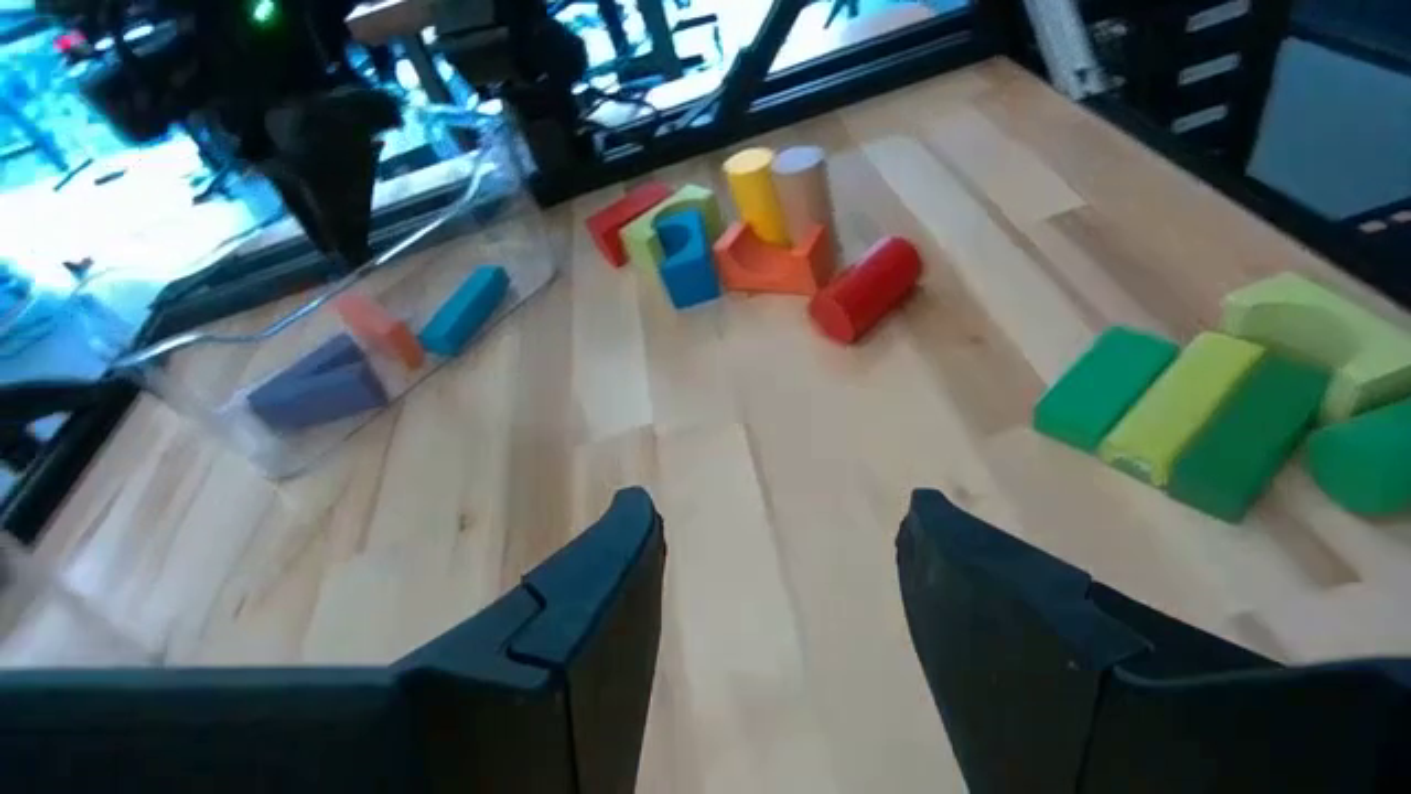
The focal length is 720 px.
If a scanner swept across the photo starting from its left edge, which would it reach first, the green block at (1129, 356) or the orange arch block at (761, 267)?
The orange arch block

Keeping the green block at (1129, 356) visible while masking the orange arch block at (761, 267), from which side of the image should a card slide in: right or left?
Left

